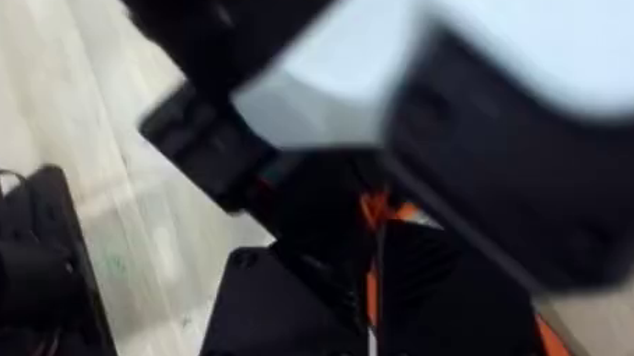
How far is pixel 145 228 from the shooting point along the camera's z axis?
421 millimetres

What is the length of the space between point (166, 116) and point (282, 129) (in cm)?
6.6

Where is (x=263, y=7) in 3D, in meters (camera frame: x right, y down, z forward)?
(-0.017, -0.056, 0.171)

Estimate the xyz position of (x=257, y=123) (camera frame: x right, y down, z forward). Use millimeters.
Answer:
(-20, -18, 174)

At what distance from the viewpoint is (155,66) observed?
1.483ft

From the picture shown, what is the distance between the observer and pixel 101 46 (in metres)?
0.485

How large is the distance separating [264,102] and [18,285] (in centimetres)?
31.1

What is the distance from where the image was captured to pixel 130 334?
0.406 m

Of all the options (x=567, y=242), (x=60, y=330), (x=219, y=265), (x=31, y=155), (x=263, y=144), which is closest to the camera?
(x=567, y=242)

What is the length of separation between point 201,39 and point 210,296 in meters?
0.251

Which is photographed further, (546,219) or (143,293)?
(143,293)

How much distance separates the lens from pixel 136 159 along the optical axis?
1.444 feet

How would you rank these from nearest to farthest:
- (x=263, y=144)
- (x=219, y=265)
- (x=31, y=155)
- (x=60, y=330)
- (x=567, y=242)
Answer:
(x=567, y=242) < (x=263, y=144) < (x=219, y=265) < (x=60, y=330) < (x=31, y=155)

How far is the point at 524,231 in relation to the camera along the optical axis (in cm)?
6.7

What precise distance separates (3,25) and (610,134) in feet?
2.042

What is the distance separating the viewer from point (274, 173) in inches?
7.34

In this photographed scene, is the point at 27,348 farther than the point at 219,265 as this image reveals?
Yes

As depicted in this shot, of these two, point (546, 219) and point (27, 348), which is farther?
point (27, 348)

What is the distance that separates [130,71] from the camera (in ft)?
1.518

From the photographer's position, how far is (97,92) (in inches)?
18.69

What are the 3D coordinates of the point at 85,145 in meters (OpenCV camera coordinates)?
(-0.200, -0.028, 0.468)

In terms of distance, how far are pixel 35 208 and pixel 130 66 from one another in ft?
0.481
